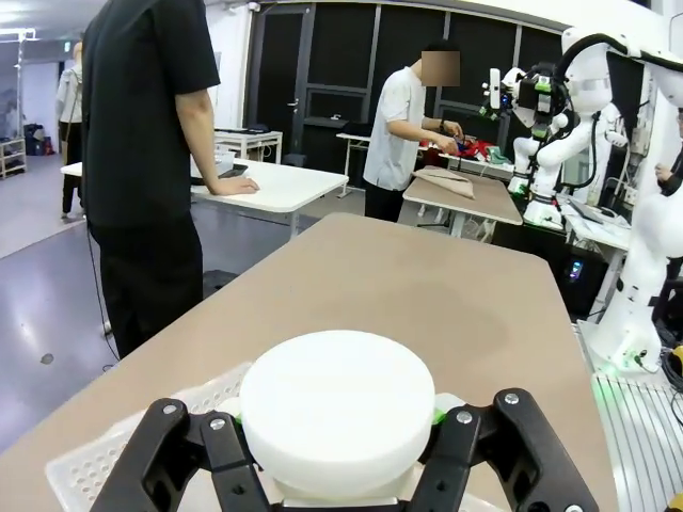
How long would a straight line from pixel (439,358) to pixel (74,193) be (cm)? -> Around 445.5 centimeters
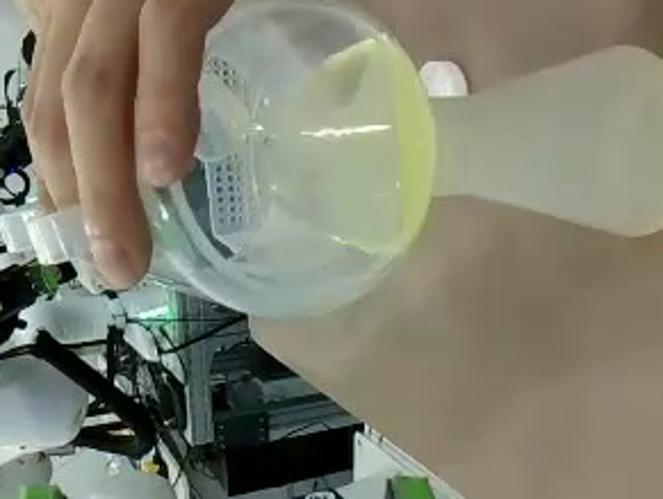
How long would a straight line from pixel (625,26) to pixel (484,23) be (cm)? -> Around 13.6 centimeters
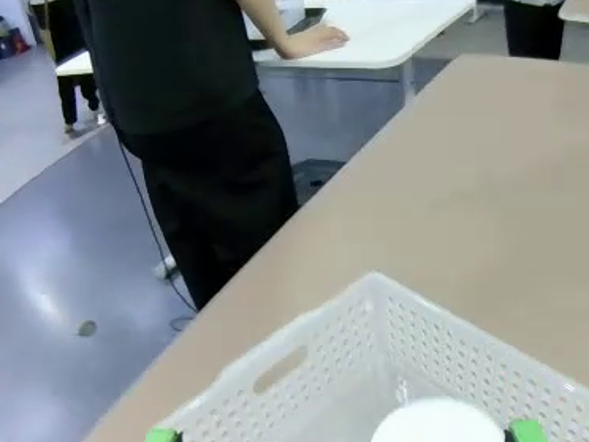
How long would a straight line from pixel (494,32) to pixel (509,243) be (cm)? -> Around 402.9 centimeters
